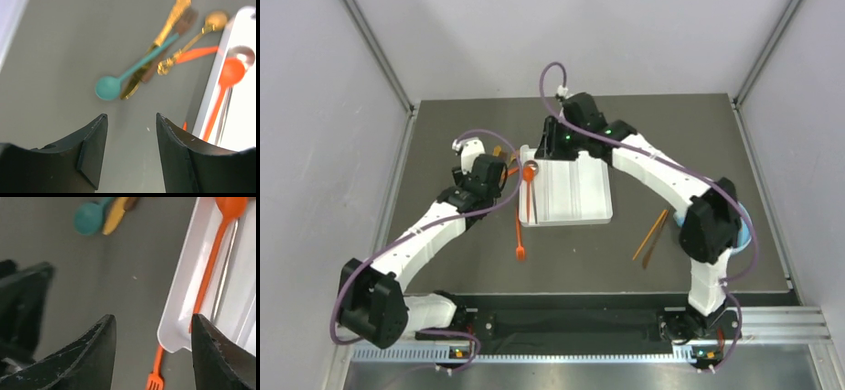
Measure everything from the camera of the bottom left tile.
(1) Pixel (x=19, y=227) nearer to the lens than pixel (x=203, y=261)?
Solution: nope
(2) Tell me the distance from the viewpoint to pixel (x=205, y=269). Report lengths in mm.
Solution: 322 millimetres
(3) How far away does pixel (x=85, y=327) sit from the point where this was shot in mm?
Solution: 463 millimetres
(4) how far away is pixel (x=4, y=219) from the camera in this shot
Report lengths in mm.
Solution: 551 millimetres
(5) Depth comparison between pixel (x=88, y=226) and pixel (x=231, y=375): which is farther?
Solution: pixel (x=88, y=226)
